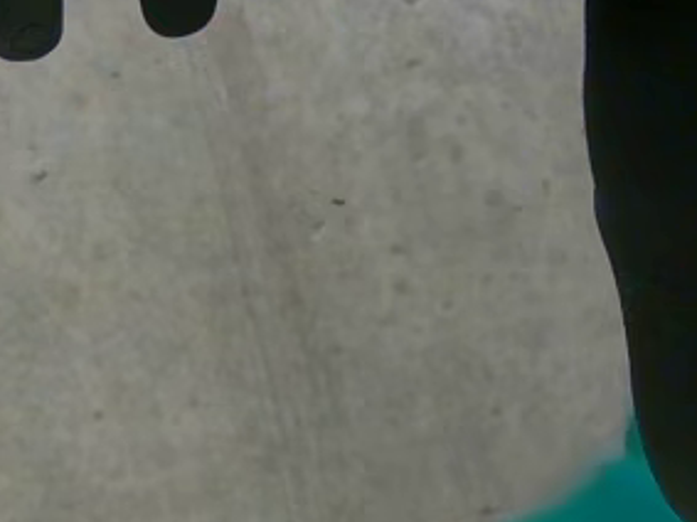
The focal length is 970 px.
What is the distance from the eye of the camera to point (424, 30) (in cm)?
78.5

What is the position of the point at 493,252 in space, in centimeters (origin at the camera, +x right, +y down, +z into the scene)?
(11.0, -0.4, 78.3)

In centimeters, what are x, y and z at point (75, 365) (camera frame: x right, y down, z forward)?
(-19.0, 7.2, 65.3)

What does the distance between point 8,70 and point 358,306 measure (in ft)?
0.990

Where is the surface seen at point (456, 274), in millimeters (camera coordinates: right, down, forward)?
(81, 12, 769)

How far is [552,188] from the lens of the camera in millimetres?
808

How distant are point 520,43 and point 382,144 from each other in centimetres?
14.5

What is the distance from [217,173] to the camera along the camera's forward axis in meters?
0.710

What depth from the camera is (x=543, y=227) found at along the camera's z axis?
0.801 metres

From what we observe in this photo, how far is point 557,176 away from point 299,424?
0.953 feet

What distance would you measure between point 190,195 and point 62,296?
118mm

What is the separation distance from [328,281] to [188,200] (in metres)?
0.120

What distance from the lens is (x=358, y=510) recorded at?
0.714 m

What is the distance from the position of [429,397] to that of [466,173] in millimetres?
176

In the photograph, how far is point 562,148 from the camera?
816 millimetres

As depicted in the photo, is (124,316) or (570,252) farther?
(570,252)

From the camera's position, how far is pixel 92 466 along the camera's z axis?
648 millimetres

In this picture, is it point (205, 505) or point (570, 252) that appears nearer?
point (205, 505)

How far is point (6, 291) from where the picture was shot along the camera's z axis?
2.111 ft

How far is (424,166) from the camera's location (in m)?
0.770
